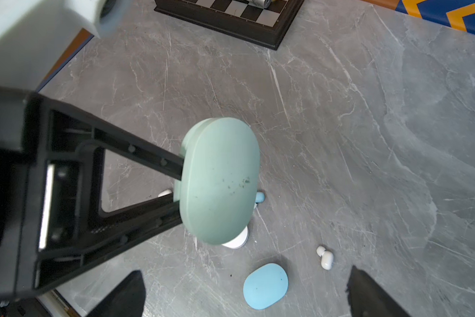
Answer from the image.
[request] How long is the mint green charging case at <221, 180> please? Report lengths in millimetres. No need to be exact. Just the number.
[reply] 62
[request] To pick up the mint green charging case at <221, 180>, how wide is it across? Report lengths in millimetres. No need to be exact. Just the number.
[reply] 38
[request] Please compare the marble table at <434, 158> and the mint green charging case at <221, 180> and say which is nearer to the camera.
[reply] mint green charging case
